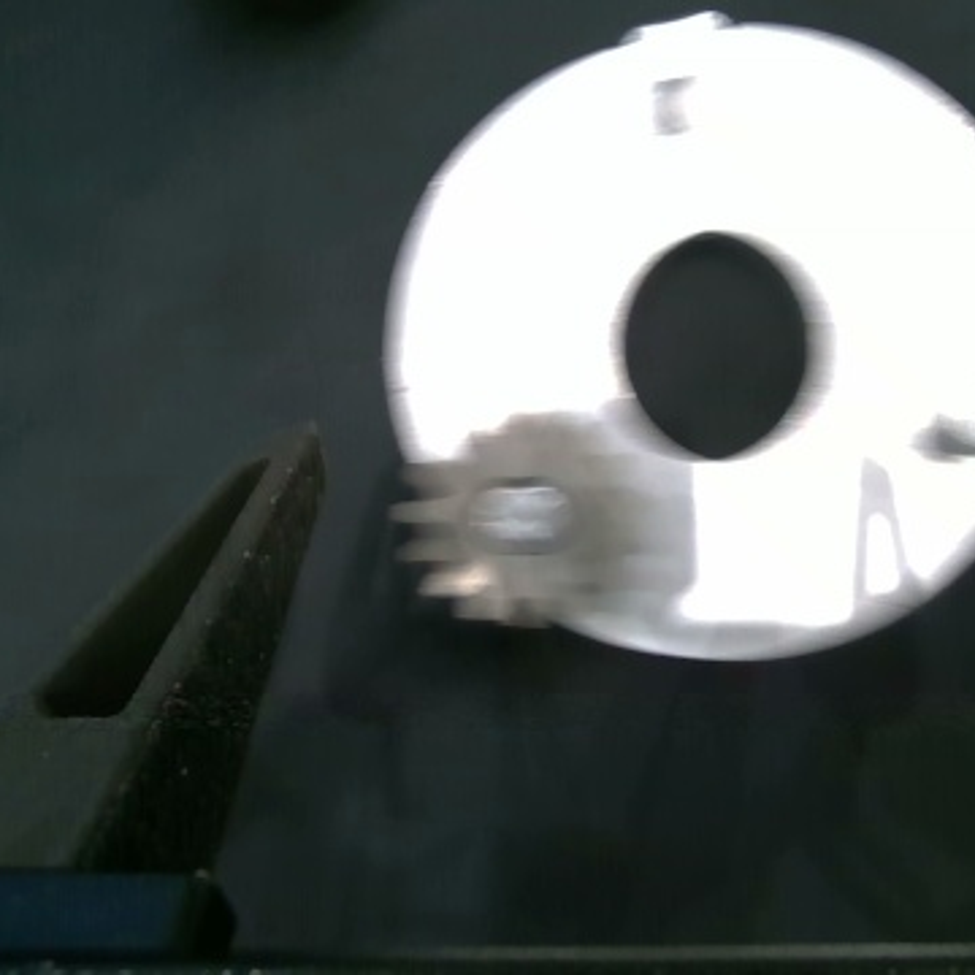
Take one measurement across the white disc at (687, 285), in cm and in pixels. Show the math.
True span ~ 14.3 cm
Edges: (516, 99), (954, 575)
Apparent span = sqrt((954 - 516)**2 + (575 - 99)**2) = 647 px
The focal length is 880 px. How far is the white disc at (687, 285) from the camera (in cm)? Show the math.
Depth = focal length * true span / apparent span = 880 * 14.3 / 647 = 19.4 cm
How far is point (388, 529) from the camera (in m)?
0.199
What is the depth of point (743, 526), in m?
0.193
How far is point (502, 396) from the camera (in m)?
0.194
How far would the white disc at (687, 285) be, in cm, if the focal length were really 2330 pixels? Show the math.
Depth = focal length * true span / apparent span = 2330 * 14.3 / 647 = 51.5 cm
